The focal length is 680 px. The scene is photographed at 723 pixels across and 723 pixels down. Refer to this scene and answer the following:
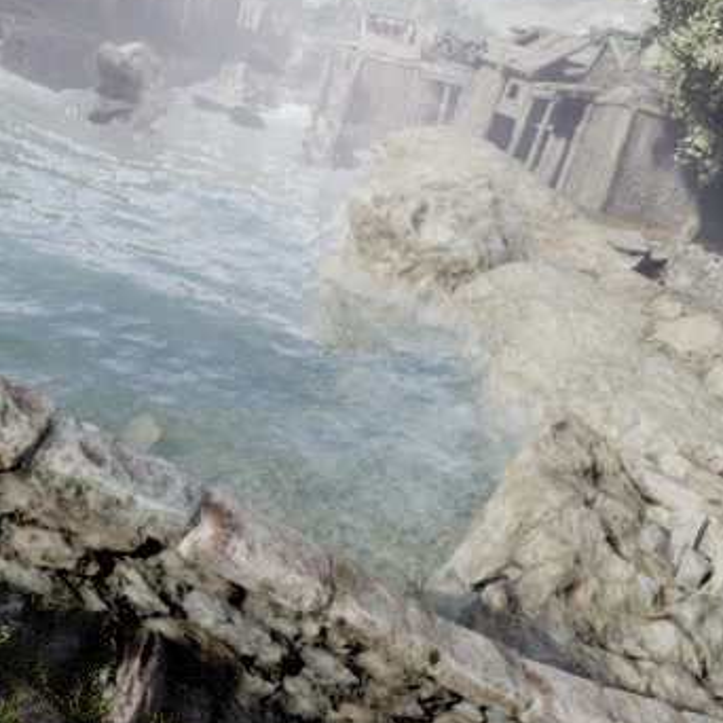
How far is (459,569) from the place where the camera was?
8.03 m

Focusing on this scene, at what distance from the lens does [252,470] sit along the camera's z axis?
401 inches

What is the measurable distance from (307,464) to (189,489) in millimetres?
7446

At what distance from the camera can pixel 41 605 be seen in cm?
322

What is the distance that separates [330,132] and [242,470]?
1712 inches

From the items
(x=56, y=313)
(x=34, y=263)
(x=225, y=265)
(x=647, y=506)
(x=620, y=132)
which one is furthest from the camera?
(x=620, y=132)

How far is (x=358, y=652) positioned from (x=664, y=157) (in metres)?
29.8

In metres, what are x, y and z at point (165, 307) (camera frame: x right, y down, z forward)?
(-4.06, -1.26, 15.38)

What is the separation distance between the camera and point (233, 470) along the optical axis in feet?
33.2

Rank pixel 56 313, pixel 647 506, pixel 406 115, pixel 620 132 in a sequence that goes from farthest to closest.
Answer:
pixel 406 115 → pixel 620 132 → pixel 56 313 → pixel 647 506

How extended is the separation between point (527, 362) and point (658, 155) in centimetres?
2058

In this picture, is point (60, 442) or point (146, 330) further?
point (146, 330)

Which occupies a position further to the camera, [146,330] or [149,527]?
[146,330]

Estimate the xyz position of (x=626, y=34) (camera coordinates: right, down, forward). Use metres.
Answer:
(12.96, -16.00, 29.81)

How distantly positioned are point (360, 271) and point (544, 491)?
9.54m

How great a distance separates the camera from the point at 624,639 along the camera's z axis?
6.59 meters

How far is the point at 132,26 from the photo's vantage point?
67721mm

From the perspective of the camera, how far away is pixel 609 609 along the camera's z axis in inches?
267

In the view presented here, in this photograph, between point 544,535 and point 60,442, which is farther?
point 544,535

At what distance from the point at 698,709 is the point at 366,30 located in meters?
58.9

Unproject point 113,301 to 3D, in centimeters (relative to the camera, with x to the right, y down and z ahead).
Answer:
(-498, -136, 1495)

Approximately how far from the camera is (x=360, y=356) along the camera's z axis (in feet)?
48.4

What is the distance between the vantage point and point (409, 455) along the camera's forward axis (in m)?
11.3
